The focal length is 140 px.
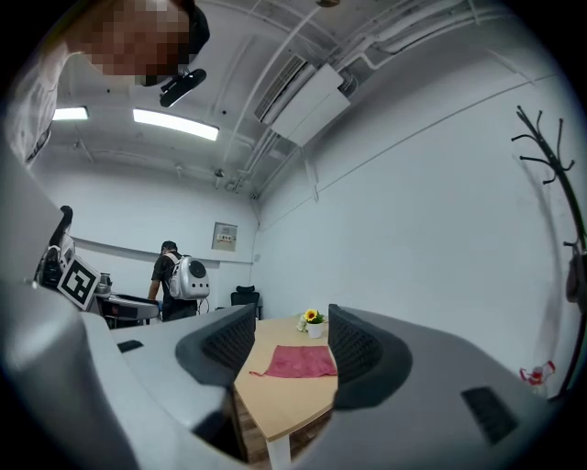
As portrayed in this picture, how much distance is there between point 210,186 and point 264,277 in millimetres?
2102

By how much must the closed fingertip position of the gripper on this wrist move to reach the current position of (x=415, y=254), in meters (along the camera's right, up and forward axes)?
(0.816, -0.052, 0.629)

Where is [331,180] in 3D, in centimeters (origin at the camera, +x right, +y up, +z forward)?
(42.2, 64.3, 143.0)

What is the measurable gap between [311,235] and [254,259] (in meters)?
1.576

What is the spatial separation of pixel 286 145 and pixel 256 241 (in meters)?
1.917

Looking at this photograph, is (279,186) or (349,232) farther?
(279,186)

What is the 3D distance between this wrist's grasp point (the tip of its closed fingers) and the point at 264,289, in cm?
245.4

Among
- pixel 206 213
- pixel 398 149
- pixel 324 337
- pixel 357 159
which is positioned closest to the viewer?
pixel 324 337

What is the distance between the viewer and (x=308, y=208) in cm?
168.8

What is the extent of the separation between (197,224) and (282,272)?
5.779ft

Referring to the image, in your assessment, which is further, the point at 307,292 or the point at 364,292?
the point at 307,292

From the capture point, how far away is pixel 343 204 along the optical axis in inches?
50.26

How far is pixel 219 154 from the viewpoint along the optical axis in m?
2.008

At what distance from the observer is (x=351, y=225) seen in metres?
1.178

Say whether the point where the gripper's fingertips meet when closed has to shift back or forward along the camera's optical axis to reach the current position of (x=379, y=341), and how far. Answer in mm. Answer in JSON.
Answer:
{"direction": "back", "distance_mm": 60}

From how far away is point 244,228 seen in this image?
9.066 feet

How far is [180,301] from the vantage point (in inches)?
38.93

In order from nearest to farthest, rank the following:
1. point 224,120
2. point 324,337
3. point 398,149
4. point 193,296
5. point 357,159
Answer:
point 324,337 < point 398,149 < point 193,296 < point 357,159 < point 224,120

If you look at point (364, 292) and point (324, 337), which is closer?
point (324, 337)

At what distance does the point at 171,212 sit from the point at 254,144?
182.7 centimetres

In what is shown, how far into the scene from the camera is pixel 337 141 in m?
1.407

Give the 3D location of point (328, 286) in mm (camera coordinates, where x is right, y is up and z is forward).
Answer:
(348, -471, 1296)

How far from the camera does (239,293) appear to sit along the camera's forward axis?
227.2 centimetres

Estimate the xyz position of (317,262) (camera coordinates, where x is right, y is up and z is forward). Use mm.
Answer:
(263, -260, 1457)

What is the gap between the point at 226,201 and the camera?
8.601 ft

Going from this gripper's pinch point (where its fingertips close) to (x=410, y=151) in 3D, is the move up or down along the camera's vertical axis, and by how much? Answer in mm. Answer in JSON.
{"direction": "up", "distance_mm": 728}

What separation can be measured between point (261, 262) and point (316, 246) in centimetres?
142.0
